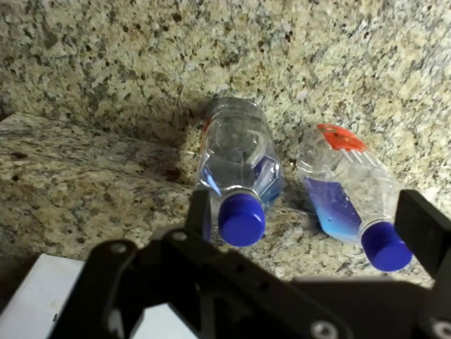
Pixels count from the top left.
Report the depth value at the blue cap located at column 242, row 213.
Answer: The depth is 20.6 centimetres.
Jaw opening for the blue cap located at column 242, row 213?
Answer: About 2.8 centimetres, judging by the image.
